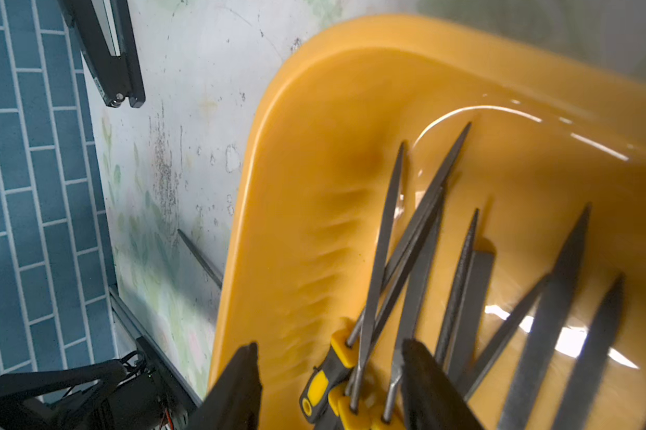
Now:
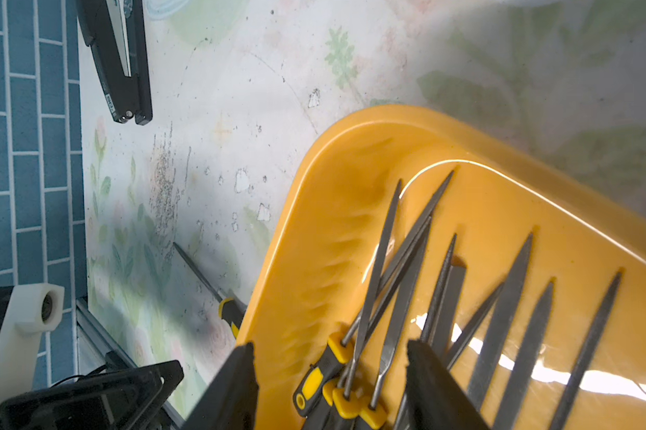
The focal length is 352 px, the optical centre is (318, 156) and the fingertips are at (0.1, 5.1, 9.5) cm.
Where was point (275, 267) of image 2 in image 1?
[242, 260]
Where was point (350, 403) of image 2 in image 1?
[358, 417]
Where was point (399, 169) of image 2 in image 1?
[400, 128]
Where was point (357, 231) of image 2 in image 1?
[353, 210]
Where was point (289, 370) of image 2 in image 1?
[293, 371]
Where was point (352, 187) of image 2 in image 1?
[338, 154]
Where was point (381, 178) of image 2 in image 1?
[377, 141]
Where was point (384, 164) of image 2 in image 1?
[377, 121]
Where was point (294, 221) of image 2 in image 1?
[257, 201]
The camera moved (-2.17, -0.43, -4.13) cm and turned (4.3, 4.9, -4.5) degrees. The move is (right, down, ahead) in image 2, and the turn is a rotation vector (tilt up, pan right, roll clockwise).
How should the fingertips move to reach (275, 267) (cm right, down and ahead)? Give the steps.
Same point in image 1: (242, 260)
Lens distortion: small
With the camera's turn undone = (242, 260) rotated by (-4.3, -4.9, 4.5) degrees = (198, 284)
Disparity in x = 198 - 275 = -77 px
Pixels from centre = 198 - 318 = -120 px
Depth = (focal length * move right - pixels from centre * move ahead) / disparity = (352 * (-2.17) - (-120) * (-4.13)) / (-77) = (-763.84 - 495.6) / (-77) = -1259.44 / (-77) = 16.4 cm
Right of the camera: about -2.1 cm
Down from the camera: about 4.8 cm
Offset = (right, down, depth) - fingertips = (-2.1, 4.8, 16.4) - (0.1, 5.1, 9.5) = (-2.2, -0.3, 6.9) cm
Would the fingertips close on that exact spot? no
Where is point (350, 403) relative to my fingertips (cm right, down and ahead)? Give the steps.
Same point in image 1: (358, 417)
Lens distortion: small
With the camera's turn undone = (358, 417) rotated by (-4.3, -4.9, 4.5) degrees = (306, 461)
Disparity in y = 461 - 403 = 58 px
Pixels from centre = 461 - 156 = 305 px
Depth = (focal length * move down - pixels from centre * move ahead) / disparity = (352 * (-0.43) - 305 * (-4.13)) / 58 = (-151.36 - (-1259.65)) / 58 = 1108.29 / 58 = 19.1 cm
Right of the camera: about 1.7 cm
Down from the camera: about 12.5 cm
Offset = (right, down, depth) - fingertips = (1.7, 12.5, 19.1) - (0.1, 5.1, 9.5) = (1.6, 7.4, 9.6) cm
Would the fingertips close on that exact spot? no
